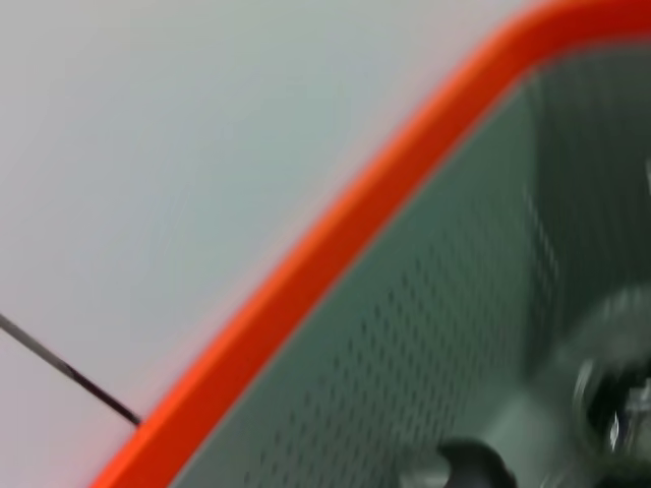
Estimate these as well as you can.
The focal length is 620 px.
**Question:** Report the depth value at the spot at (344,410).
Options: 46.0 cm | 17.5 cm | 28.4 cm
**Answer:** 28.4 cm

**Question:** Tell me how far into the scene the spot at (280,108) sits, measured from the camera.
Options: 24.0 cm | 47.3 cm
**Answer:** 24.0 cm

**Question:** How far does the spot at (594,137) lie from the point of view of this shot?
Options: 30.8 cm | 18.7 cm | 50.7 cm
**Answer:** 30.8 cm

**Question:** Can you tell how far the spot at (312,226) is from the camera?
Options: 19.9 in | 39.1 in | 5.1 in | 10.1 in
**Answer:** 10.1 in

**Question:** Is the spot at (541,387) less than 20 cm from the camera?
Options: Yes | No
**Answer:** No

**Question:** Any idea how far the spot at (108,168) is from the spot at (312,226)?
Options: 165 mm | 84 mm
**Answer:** 84 mm

